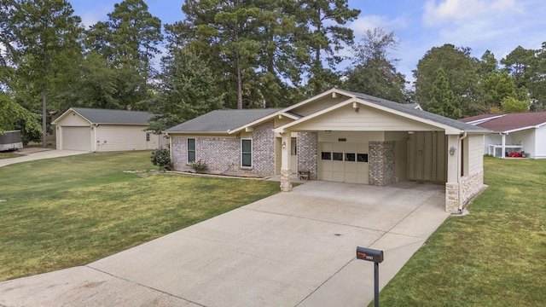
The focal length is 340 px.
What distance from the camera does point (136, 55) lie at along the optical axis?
49.3 meters

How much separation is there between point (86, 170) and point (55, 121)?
16.2m

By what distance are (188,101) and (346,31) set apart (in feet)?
66.7

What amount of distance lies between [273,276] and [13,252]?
5.80m

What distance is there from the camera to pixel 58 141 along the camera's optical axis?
3406 centimetres

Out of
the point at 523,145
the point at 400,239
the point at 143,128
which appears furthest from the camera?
the point at 143,128

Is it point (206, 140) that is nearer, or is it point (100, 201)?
point (100, 201)

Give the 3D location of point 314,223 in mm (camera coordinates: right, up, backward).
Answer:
(1098, -1846, -9023)

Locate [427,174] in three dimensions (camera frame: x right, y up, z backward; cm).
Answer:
(684, -92, -1502)

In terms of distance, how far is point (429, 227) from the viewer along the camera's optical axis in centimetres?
847

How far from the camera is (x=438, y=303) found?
477 cm

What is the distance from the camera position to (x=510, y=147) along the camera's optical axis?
2355 cm

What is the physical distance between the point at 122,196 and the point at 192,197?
9.23 ft

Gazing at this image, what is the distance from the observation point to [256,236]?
8031 millimetres

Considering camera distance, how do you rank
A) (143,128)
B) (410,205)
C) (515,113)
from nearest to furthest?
(410,205) → (515,113) → (143,128)

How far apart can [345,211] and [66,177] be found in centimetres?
1633

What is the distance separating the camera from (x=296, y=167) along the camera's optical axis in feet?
55.2

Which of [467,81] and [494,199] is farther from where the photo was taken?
[467,81]

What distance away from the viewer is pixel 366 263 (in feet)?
20.7

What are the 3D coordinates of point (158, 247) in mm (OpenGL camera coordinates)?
(-2513, -2065, -7445)

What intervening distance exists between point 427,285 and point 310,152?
34.8ft

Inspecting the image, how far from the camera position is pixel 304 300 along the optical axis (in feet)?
16.4

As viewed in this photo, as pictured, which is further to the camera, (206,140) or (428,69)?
(428,69)
